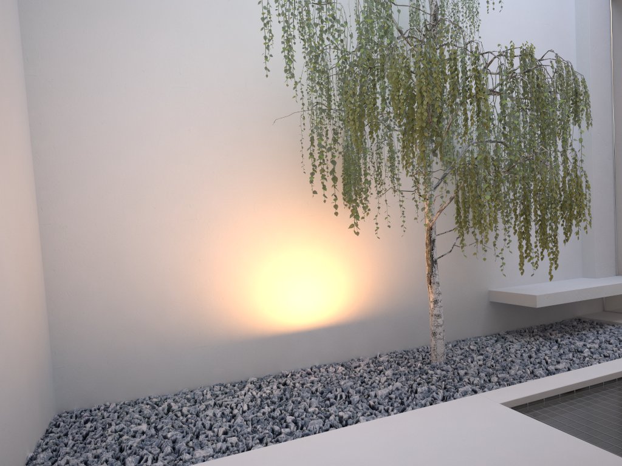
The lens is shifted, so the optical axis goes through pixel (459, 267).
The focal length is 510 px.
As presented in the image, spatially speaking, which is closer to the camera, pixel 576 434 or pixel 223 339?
pixel 576 434

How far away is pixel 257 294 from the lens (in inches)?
145

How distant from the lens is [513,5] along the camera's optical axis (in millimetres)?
4727

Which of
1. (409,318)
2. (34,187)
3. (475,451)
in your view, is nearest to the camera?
(475,451)

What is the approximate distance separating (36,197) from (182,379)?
4.65 feet

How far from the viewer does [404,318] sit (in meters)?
4.28

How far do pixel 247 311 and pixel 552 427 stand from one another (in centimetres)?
238

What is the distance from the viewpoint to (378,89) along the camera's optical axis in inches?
161

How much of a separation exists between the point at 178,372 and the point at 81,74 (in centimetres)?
197

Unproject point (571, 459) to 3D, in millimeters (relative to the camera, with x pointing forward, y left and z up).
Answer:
(2010, -475, -754)

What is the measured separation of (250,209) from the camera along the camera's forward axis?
11.9 feet

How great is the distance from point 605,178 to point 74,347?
14.9 feet

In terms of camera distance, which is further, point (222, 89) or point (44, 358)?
point (222, 89)

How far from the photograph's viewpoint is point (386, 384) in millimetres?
3300

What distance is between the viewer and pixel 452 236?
4.48 m

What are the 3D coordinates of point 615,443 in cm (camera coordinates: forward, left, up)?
(224, -72, -77)

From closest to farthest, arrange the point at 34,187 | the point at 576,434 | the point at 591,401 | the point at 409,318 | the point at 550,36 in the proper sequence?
1. the point at 576,434
2. the point at 591,401
3. the point at 34,187
4. the point at 409,318
5. the point at 550,36

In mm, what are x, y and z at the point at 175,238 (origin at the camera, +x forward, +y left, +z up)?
(3412, 1871, 192)

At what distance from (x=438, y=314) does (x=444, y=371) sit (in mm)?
470

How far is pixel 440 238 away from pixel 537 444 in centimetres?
252

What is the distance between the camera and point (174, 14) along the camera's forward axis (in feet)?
11.0

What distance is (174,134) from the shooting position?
3389 mm
